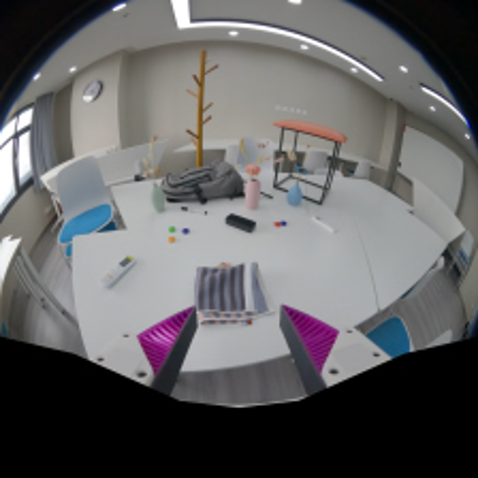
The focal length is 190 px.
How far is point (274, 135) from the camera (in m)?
2.768
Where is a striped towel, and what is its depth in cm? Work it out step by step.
Location: (235, 295)
Opposite edges: (195, 298), (263, 292)
Size in pixels = √((263 - 195)² + (298 - 292)²) = 68 px
Real size ≈ 20.0 cm
Distance from the camera = focal length · real size / size in pixels = 190 · 20.0 / 68 = 55.9 cm
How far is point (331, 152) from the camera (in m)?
2.834
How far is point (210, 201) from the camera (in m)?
1.007
